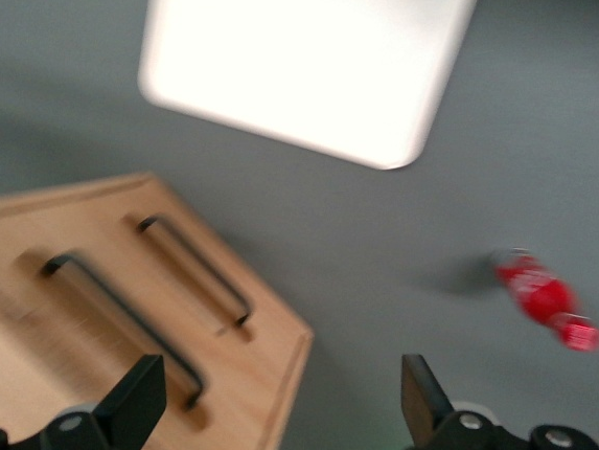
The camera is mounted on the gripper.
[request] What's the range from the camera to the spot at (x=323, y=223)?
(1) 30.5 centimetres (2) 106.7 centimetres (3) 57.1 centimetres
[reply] (3) 57.1 centimetres
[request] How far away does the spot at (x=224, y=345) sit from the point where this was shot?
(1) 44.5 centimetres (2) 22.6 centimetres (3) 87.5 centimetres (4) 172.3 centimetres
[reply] (1) 44.5 centimetres
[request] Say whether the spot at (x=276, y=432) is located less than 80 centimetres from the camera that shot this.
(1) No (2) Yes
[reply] (2) Yes
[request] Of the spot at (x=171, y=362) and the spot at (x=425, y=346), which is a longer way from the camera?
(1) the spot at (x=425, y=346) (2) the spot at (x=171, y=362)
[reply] (1) the spot at (x=425, y=346)
